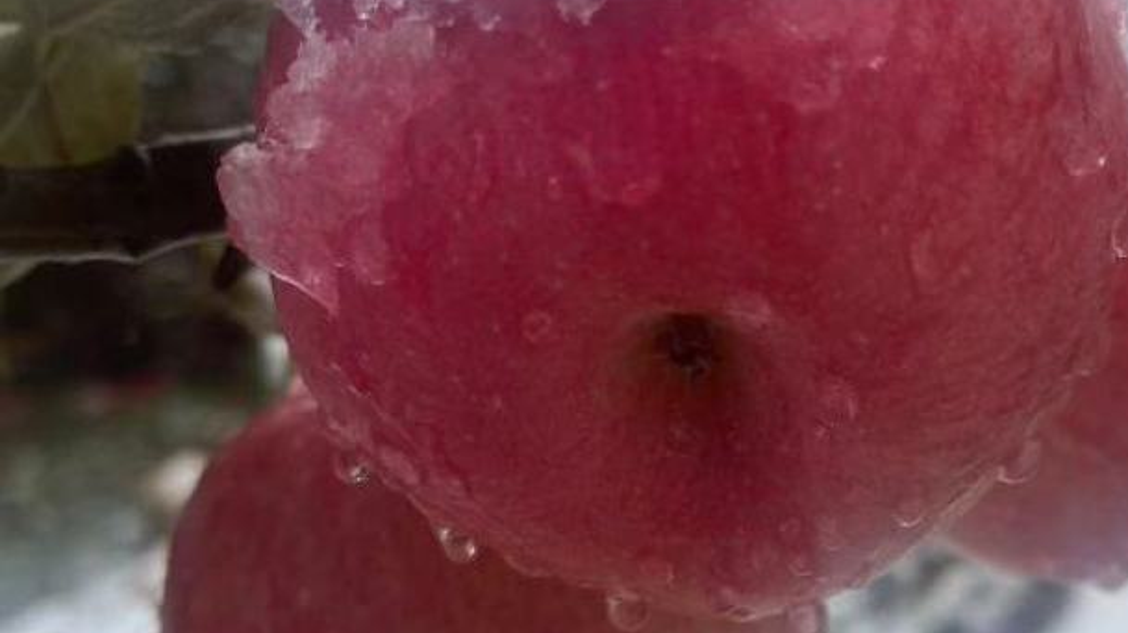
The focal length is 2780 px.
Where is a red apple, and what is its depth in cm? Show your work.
Position in the image: (706, 226)
Edges: (295, 354), (1125, 100)
Size in the image = sqrt((1125 - 295)**2 + (354 - 100)**2) = 868 px
Physical size ~ 8.3 cm
Depth = focal length * physical size / size in the image = 2780 * 8.3 / 868 = 26.6 cm
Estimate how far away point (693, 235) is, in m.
0.26
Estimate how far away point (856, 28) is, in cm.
26.1
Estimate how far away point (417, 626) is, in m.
0.34
